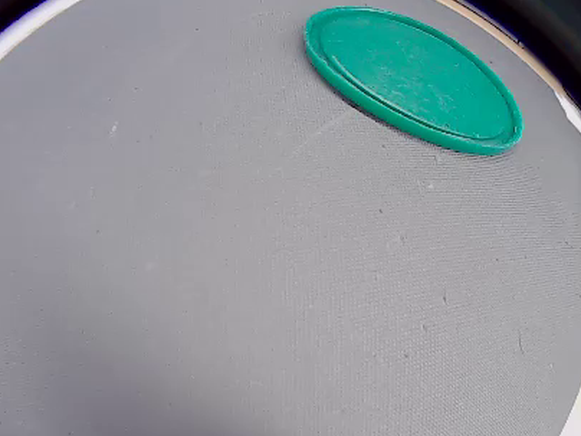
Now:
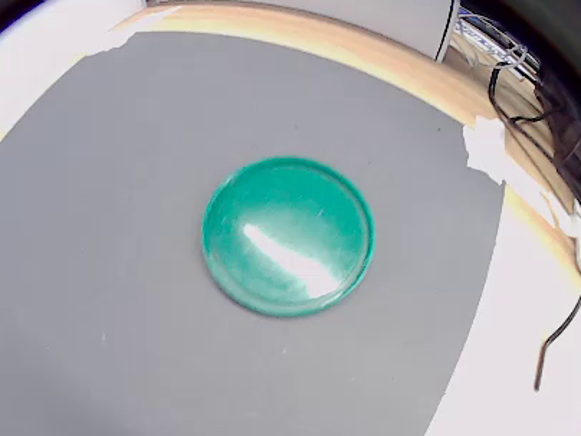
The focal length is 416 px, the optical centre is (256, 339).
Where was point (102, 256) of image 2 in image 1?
[151, 51]
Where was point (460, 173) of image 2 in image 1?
[565, 121]
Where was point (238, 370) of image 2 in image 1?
[347, 194]
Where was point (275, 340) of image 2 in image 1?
[412, 168]
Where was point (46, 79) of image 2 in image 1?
out of view
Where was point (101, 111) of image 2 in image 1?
out of view
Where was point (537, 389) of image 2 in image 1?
out of view
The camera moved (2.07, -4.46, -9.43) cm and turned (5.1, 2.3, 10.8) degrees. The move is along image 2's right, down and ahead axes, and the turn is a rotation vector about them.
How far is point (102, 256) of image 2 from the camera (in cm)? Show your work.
Match in image 1: (151, 51)
Lens distortion: too large to triangulate
Depth by eye ~ 20.3 cm
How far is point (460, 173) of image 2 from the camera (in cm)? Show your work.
Match in image 1: (565, 121)
Lens distortion: too large to triangulate
Depth by eye ~ 20.1 cm
